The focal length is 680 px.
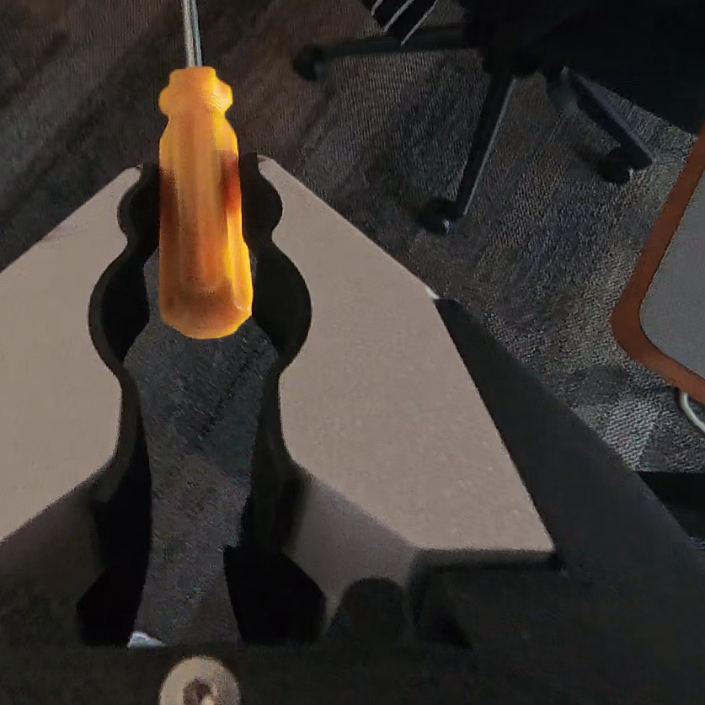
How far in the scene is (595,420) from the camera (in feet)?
4.360

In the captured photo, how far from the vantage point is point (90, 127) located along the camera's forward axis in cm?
115.5

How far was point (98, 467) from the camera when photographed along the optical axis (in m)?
0.071

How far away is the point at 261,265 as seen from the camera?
103mm

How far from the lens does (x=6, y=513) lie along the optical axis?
6.6cm

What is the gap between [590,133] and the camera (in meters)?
1.437

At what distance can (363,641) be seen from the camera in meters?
0.063

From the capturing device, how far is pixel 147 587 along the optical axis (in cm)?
107.8
